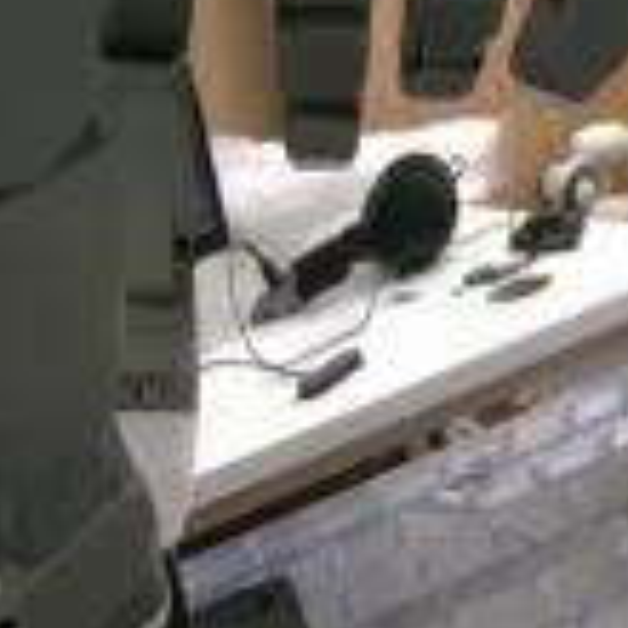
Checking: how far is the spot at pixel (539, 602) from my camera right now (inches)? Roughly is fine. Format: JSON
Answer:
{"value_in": 8}
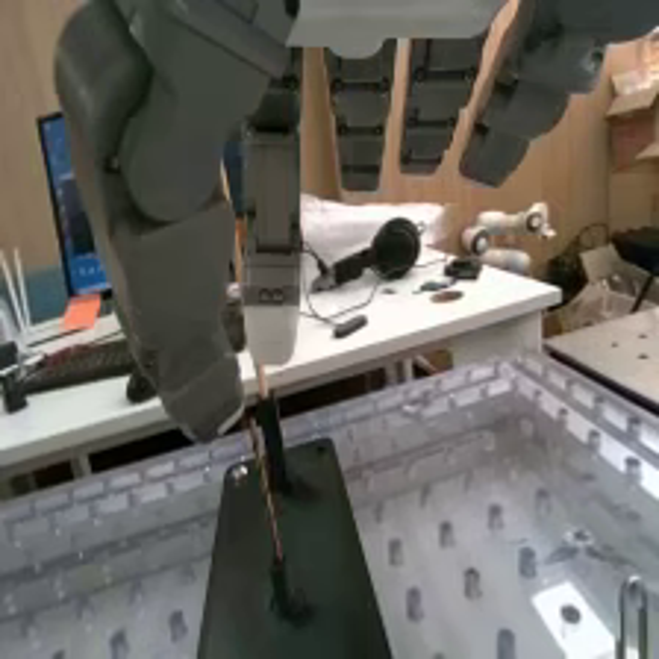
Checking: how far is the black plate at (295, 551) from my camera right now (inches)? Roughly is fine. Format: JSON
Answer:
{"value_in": 7}
